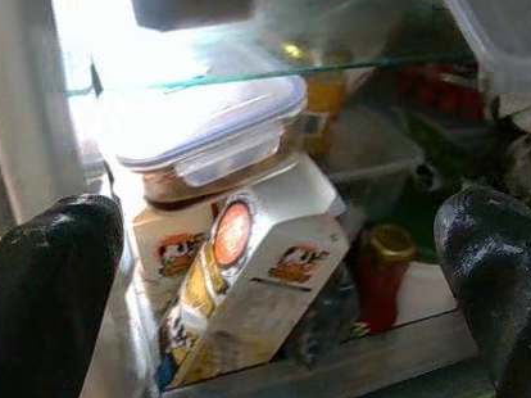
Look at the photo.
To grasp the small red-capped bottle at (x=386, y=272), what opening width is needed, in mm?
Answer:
43 millimetres wide.
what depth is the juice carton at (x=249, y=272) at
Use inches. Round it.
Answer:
14 inches, roughly.
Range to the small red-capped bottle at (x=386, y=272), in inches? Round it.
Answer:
It's roughly 16 inches from the lens.
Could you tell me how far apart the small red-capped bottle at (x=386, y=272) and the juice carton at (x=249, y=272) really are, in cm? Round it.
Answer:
That's roughly 13 centimetres.
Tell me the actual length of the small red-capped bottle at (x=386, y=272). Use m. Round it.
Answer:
Somewhere around 0.09 metres.
